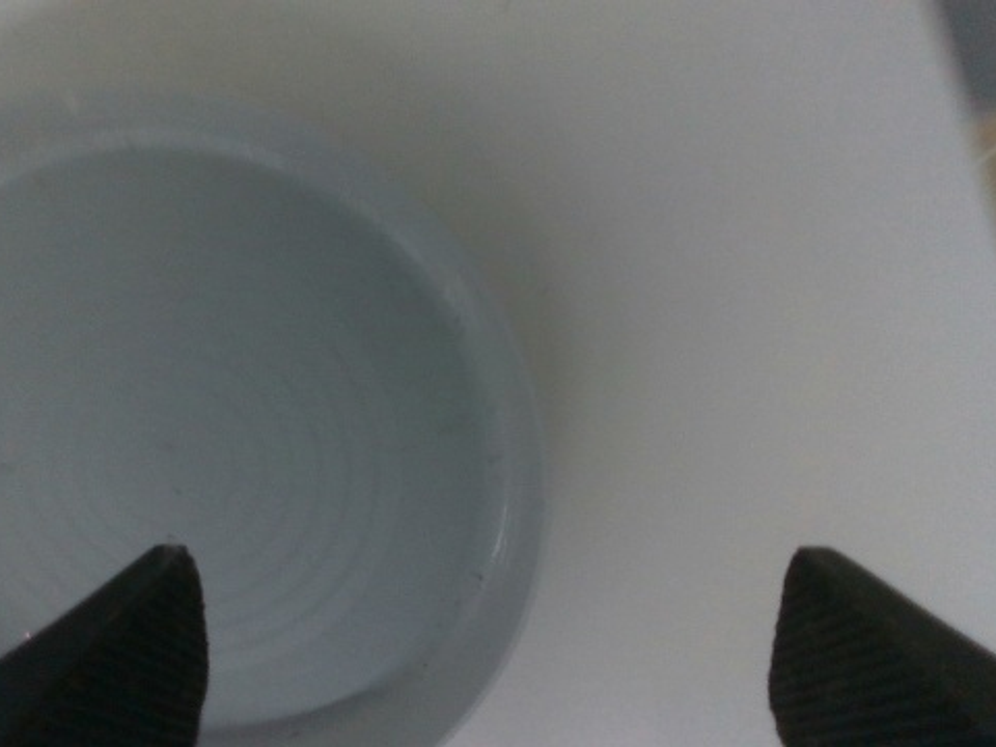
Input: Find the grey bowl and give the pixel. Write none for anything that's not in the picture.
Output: (x=158, y=416)
